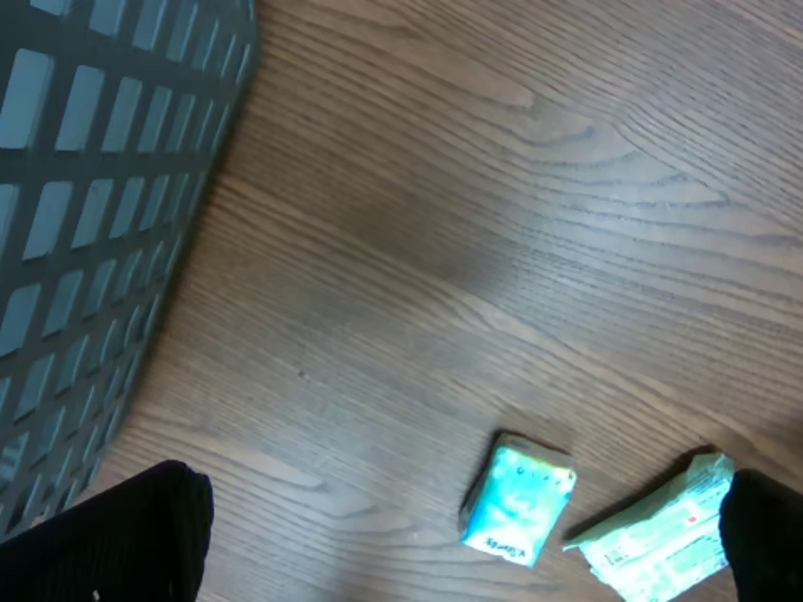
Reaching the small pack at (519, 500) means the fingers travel 3.6 centimeters to the right, 18.8 centimeters down and 17.9 centimeters forward.
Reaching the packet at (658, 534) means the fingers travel 12.5 centimeters to the right, 21.2 centimeters down and 17.4 centimeters forward.
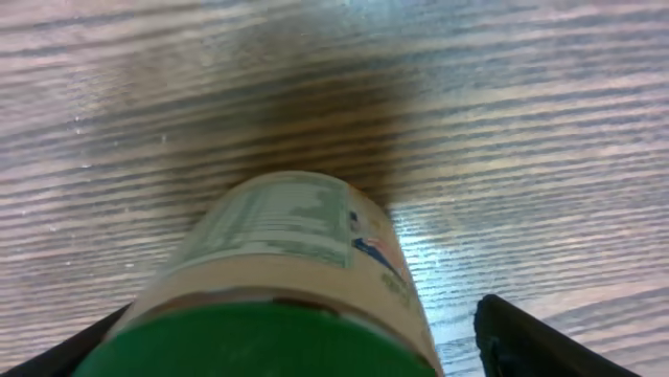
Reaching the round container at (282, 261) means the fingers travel 0.8 centimeters to the left, 3.4 centimeters up and 2.2 centimeters back.
